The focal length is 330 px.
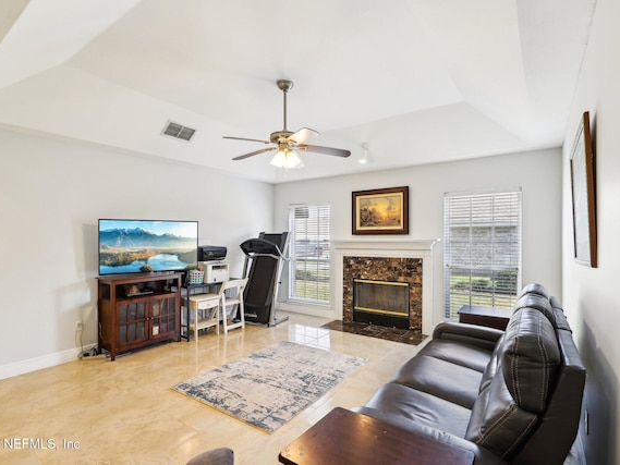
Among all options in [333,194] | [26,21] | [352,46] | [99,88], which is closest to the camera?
[26,21]

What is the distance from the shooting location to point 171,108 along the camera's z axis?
4049 millimetres

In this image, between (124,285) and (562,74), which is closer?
(562,74)

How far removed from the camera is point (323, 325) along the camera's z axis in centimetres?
552

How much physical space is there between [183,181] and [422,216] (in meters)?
3.79

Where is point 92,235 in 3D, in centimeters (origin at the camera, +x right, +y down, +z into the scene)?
(-277, 4, 415)

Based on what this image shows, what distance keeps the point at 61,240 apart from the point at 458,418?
4.40 m

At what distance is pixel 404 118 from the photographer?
14.0ft

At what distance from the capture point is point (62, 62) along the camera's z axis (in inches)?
118

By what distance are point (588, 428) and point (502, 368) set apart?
3.67 ft

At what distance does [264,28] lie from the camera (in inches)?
97.8

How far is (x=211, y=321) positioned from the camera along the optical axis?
4.96m

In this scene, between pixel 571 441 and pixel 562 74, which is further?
pixel 562 74

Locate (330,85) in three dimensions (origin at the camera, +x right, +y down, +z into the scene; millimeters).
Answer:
(214, -1538, 3441)

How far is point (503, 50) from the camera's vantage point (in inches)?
82.2

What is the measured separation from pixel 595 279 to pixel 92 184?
5.01 meters

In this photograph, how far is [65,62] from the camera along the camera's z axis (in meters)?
3.04

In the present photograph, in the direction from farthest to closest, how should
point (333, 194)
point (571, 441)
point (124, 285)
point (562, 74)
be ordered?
point (333, 194), point (124, 285), point (562, 74), point (571, 441)

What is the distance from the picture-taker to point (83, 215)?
13.4 ft

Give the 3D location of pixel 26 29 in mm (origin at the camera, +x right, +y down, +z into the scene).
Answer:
(-1762, -1259, 2033)

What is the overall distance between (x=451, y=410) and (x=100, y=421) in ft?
8.64

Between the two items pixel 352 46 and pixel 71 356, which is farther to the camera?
pixel 71 356

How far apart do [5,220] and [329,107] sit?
3.79 meters
